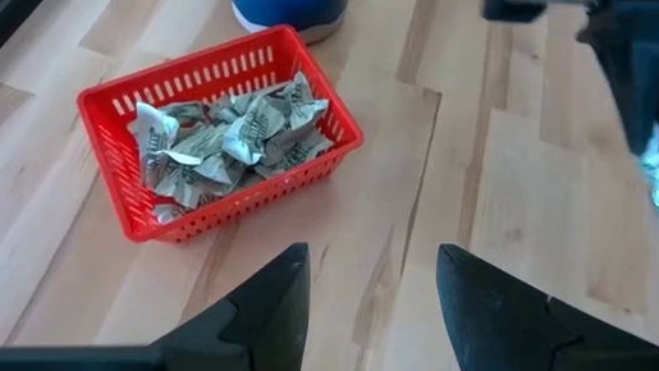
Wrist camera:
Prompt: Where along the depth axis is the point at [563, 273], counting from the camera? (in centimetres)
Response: The camera is 29.5 cm from the point at [563, 273].

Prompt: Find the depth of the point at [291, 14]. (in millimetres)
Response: The point at [291, 14] sits about 334 mm away.

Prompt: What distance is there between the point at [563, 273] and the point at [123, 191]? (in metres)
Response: About 0.303 m.

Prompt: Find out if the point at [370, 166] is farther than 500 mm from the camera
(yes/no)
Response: No

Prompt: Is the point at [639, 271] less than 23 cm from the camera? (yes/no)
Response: No

